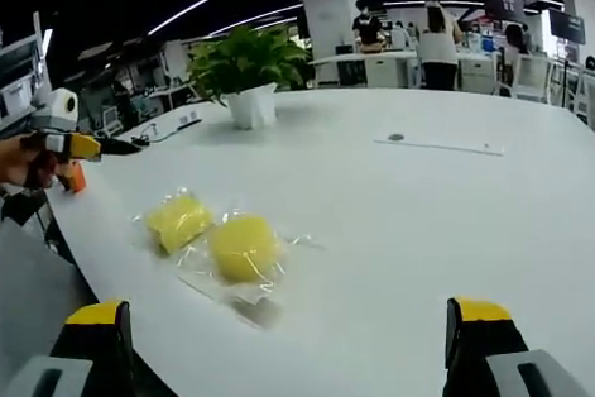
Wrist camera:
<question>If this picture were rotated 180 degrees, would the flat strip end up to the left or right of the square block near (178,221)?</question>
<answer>left</answer>
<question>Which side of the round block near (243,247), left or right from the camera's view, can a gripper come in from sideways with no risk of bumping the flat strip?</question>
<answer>left</answer>
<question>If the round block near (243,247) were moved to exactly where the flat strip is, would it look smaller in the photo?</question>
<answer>yes</answer>
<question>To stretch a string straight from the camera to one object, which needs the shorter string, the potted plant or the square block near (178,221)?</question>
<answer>the square block</answer>
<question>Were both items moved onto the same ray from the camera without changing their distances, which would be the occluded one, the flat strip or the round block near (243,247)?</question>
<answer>the flat strip</answer>
